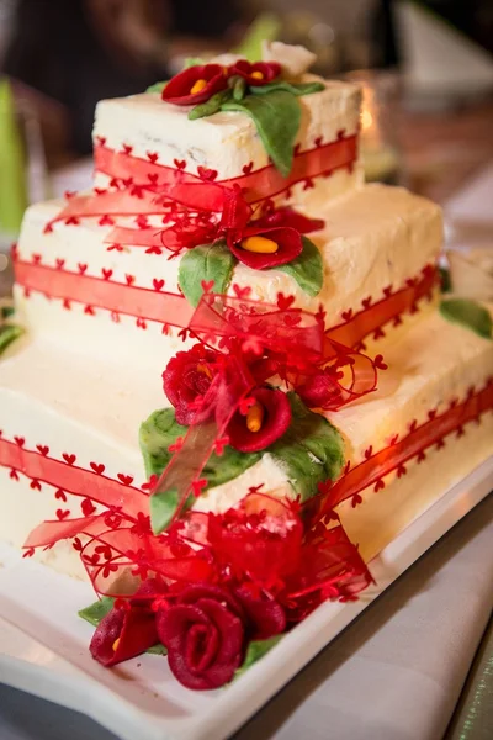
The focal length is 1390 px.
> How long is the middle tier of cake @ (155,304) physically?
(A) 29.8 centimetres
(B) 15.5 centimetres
(A)
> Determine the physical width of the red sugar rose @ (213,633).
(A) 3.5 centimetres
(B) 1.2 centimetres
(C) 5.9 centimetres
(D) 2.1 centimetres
(C)
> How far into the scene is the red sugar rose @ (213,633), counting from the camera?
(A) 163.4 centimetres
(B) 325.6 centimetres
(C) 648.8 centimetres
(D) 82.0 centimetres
(D)
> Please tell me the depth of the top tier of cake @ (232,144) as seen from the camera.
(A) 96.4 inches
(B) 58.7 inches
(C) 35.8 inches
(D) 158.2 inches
(C)
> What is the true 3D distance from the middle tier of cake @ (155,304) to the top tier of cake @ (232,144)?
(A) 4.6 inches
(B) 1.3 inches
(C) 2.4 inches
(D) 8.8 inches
(A)
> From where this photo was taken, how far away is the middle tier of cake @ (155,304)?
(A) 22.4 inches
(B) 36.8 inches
(B)
